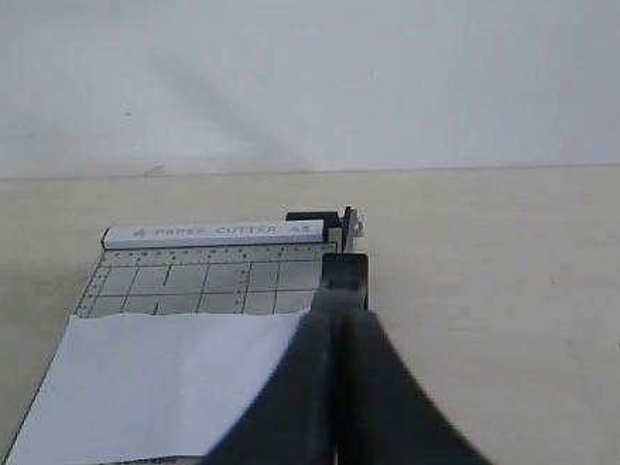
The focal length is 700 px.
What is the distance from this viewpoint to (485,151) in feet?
2.055

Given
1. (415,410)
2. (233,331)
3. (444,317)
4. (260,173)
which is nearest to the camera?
(415,410)

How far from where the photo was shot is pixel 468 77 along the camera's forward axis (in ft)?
1.908

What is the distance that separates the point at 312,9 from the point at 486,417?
335 mm

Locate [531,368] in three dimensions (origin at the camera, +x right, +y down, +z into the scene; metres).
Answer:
(0.141, 0.085, 0.450)

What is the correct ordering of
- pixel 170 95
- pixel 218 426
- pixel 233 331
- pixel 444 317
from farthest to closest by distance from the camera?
pixel 170 95 > pixel 444 317 > pixel 233 331 > pixel 218 426

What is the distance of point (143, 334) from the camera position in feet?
1.478

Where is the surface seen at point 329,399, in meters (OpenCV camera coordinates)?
(0.003, 0.021, 0.093)

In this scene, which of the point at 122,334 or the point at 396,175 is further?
the point at 396,175

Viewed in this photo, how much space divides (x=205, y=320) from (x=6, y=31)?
32.8 cm

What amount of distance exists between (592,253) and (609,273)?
0.023m

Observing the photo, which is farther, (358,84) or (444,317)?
(358,84)

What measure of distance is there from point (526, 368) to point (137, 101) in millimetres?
398

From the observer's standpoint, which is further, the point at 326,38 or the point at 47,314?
the point at 326,38

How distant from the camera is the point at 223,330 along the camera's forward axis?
0.447m

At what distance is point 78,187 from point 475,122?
372mm

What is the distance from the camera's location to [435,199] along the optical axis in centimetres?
60.1

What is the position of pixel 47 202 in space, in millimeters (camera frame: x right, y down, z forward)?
(-239, -28, 650)

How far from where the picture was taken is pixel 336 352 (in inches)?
4.06

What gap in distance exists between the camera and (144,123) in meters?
0.642

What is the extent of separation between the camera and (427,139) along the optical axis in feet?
2.046

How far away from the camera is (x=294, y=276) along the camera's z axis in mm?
482

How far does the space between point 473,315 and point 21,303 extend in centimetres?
33.3
